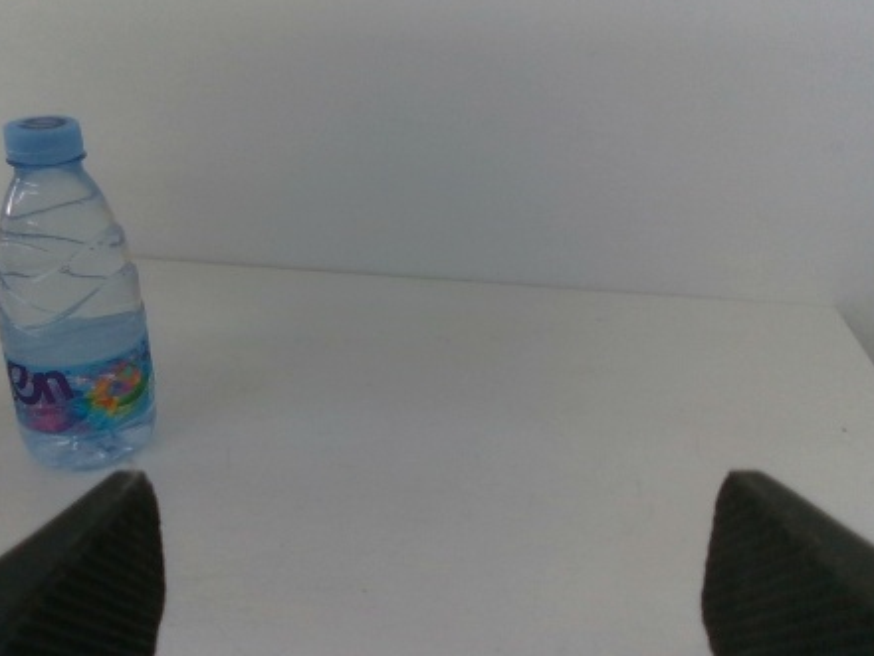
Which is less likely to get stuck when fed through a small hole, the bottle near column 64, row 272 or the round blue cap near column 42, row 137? the round blue cap
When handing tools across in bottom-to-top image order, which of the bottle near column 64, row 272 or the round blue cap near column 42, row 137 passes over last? the round blue cap
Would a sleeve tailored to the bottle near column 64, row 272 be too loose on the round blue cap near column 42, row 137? yes
